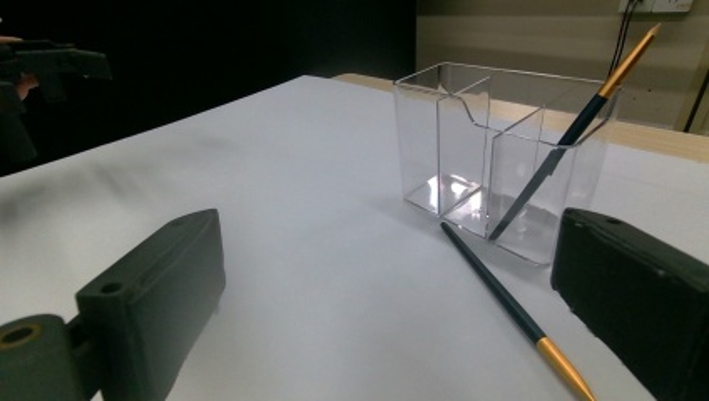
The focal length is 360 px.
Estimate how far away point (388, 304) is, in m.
0.22
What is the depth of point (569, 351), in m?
0.18
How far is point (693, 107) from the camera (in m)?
1.12
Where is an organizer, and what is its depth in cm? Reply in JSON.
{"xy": [525, 107], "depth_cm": 24.8}
